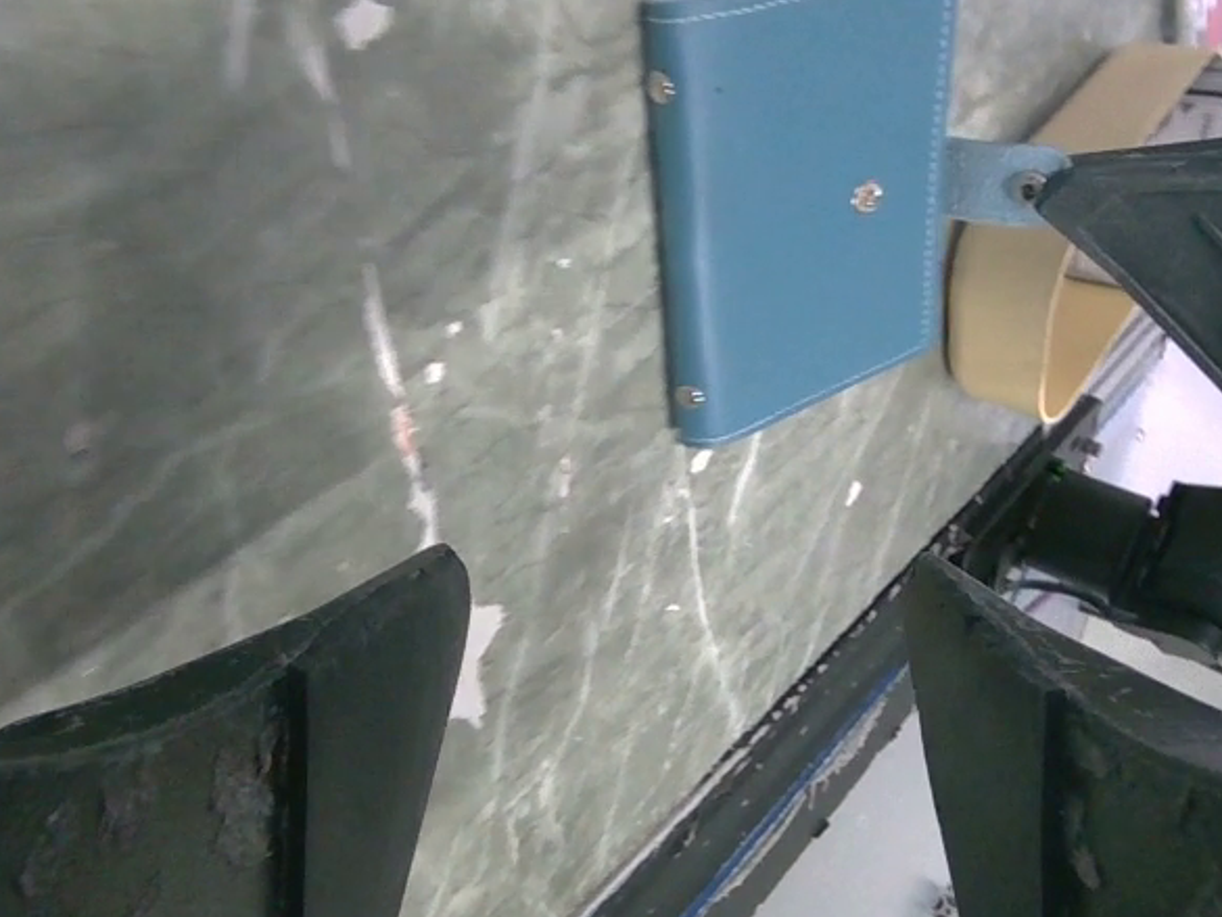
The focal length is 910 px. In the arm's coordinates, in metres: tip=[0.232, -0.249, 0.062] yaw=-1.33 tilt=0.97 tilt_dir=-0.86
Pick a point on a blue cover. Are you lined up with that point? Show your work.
Blue cover: at (803, 63)
Where the gripper would land, going straight down: (458, 455)
Offset right in the image ≈ 0.082 m
Offset up in the image ≈ 0.068 m
Image right, in the arm's axes = (cos(yaw), sin(yaw)) = (cos(-1.33), sin(-1.33)) = (0.238, -0.971)
Image up, in the arm's axes = (-sin(yaw), cos(yaw)) = (0.971, 0.238)
Move = offset right * image right + offset up * image up = 0.082 * (0.238, -0.971) + 0.068 * (0.971, 0.238) = (0.086, -0.063) m
New position = tip + move = (0.232, -0.249) + (0.086, -0.063) = (0.318, -0.312) m
Distance to move = sqrt(0.086^2 + (-0.063)^2) = 0.107 m
Lined up (within 0.02 m)? 0.107 >= 0.02, so no
